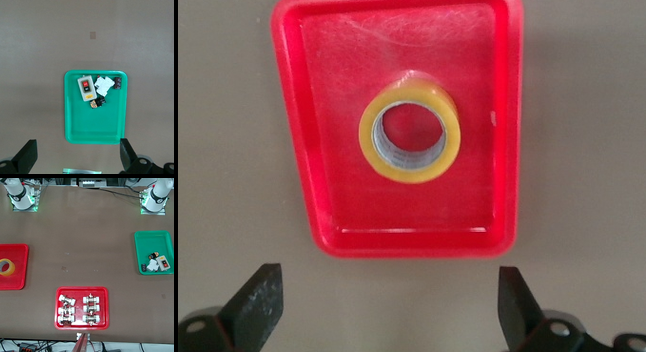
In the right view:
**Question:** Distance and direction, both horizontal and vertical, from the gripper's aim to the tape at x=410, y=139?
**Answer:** 0.4 centimeters right and 2.6 centimeters up

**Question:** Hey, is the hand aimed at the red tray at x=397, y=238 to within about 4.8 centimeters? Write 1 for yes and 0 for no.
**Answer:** 0

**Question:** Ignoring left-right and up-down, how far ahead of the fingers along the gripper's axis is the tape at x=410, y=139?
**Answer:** 30.1 centimeters

